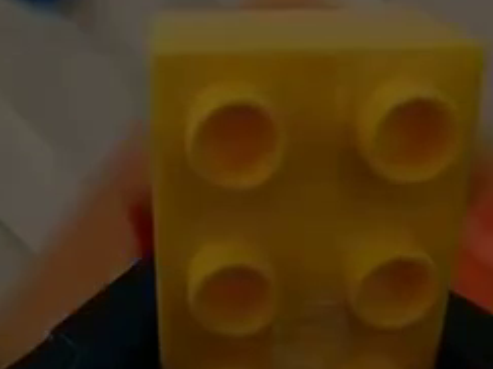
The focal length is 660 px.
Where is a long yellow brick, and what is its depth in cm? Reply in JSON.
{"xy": [313, 262], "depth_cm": 7.2}
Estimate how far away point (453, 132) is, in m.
0.07
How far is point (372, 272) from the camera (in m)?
0.07
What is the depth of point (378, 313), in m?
0.07
